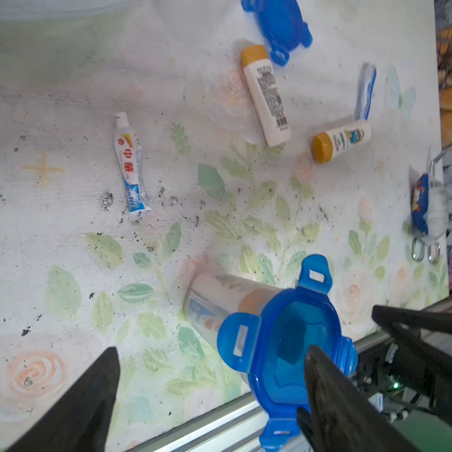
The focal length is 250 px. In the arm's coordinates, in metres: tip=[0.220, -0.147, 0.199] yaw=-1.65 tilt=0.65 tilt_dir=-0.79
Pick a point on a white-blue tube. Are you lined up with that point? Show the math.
White-blue tube: pixel (131, 164)
Where the gripper would land if lowered vertically: (134, 271)
Error right in the picture ≈ -0.005 m
Error up in the picture ≈ 0.103 m
Picture right, in the arm's axes = (cos(yaw), sin(yaw)) = (cos(-1.65), sin(-1.65)) = (-0.079, -0.997)
Picture up, in the arm's axes = (-sin(yaw), cos(yaw)) = (0.997, -0.079)
Move = error right · picture right + error up · picture up = -0.005 · (-0.079, -0.997) + 0.103 · (0.997, -0.079) = (0.103, -0.003) m
New position = tip + move = (0.220, -0.147) + (0.103, -0.003) = (0.323, -0.150) m
Distance to move = √(0.103² + (-0.003)²) = 0.103 m
Lined up (within 0.02 m)? 0.103 ≥ 0.02, so no
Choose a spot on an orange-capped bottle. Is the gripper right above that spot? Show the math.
Orange-capped bottle: pixel (266, 96)
Where the gripper would land if lowered vertically: (134, 271)
Error right in the picture ≈ 0.161 m
Error up in the picture ≈ 0.199 m
Picture right, in the arm's axes = (cos(yaw), sin(yaw)) = (cos(-1.65), sin(-1.65)) = (-0.079, -0.997)
Picture up, in the arm's axes = (-sin(yaw), cos(yaw)) = (0.997, -0.079)
Move = error right · picture right + error up · picture up = 0.161 · (-0.079, -0.997) + 0.199 · (0.997, -0.079) = (0.186, -0.176) m
New position = tip + move = (0.220, -0.147) + (0.186, -0.176) = (0.406, -0.323) m
Distance to move = √(0.186² + (-0.176)²) = 0.256 m
Lined up (within 0.02 m)? 0.256 ≥ 0.02, so no
